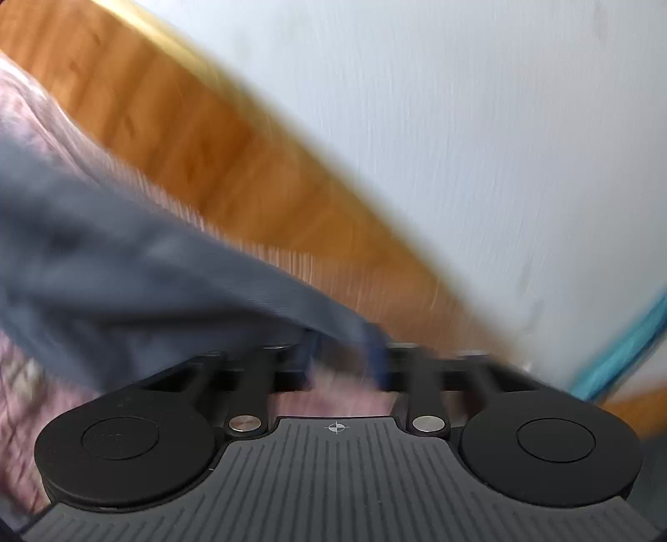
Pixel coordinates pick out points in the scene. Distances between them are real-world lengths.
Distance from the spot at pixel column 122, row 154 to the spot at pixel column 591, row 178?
~20.8 inches
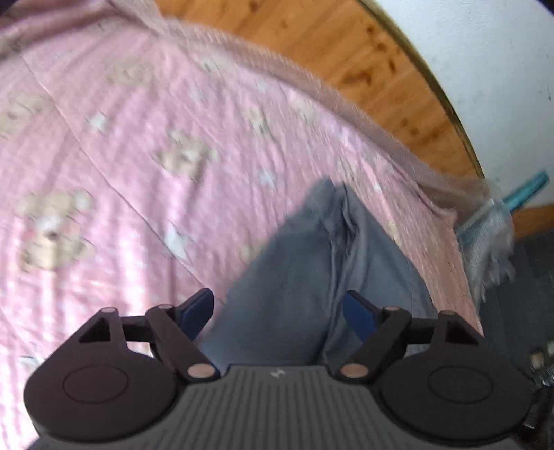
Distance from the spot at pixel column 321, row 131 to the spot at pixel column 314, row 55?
~5.2 inches
